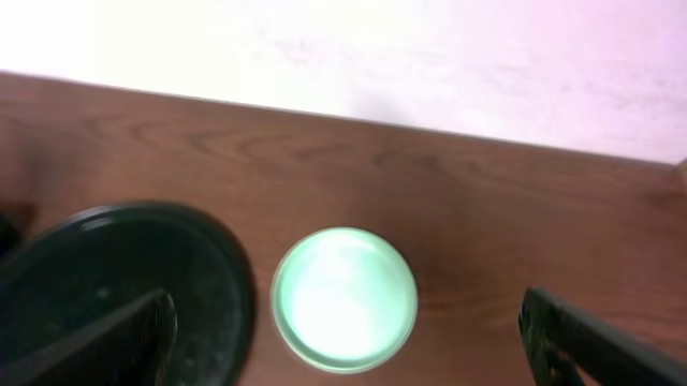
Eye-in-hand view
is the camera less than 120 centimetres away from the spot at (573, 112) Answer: yes
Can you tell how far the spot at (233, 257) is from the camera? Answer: 49.7 centimetres
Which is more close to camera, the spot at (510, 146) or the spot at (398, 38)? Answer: the spot at (398, 38)
